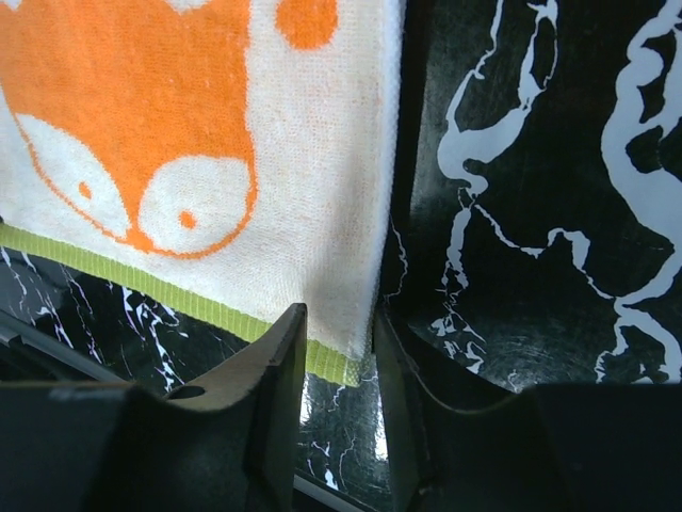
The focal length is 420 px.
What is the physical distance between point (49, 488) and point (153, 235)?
172 mm

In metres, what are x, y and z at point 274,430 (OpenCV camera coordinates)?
(-0.015, 0.035, 0.085)

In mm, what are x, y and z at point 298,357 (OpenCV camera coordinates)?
(-14, 30, 127)

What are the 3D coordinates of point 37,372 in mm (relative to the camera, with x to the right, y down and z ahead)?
(-263, 96, 353)

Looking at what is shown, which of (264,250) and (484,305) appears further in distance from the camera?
(264,250)

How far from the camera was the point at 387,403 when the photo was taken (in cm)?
12.0

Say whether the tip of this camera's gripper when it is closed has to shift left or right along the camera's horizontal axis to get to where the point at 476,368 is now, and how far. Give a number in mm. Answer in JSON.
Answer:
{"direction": "right", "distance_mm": 47}

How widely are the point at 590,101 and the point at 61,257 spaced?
0.255 meters

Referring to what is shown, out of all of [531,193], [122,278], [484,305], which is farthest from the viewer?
[122,278]

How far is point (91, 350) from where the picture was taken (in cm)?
29.4

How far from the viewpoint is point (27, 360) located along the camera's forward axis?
35.7cm

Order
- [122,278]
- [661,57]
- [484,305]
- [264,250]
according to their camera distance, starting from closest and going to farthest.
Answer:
[661,57] < [484,305] < [264,250] < [122,278]

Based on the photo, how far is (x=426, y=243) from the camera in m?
0.132

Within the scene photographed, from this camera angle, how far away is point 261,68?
0.421ft

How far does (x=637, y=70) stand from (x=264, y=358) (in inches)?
4.09

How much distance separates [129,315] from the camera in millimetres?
246

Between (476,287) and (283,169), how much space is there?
0.073m

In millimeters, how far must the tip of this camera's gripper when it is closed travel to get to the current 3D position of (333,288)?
10

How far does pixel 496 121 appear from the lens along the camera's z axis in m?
0.108

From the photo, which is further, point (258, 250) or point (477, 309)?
point (258, 250)

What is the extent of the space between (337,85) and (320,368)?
103 millimetres

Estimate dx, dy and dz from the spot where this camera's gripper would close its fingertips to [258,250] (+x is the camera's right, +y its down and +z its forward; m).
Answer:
(-0.031, -0.023, 0.010)

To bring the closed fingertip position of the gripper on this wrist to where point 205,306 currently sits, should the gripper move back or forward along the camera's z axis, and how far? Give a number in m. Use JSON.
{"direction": "forward", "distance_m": 0.039}

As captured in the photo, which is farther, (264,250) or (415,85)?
(264,250)

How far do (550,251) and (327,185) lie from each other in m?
0.069

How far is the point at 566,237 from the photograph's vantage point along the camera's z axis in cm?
11.1

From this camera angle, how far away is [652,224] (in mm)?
100
